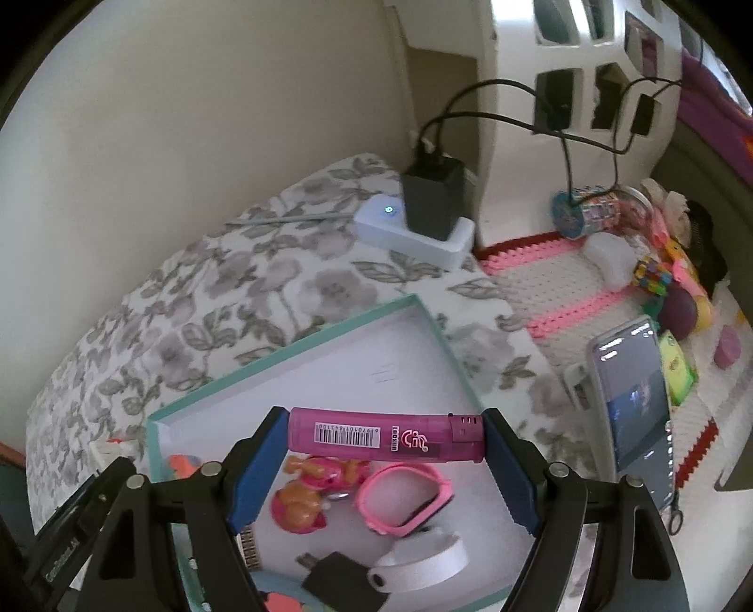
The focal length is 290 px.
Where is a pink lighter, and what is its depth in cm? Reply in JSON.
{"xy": [386, 435], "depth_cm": 10.3}
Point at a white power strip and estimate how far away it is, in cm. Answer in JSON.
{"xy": [431, 248], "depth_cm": 25.2}
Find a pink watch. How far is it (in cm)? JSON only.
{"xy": [404, 499], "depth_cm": 18.0}
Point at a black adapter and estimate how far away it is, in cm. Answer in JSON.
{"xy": [435, 197], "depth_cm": 20.3}
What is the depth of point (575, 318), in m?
0.234
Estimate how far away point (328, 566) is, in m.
0.148
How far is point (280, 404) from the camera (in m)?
0.229
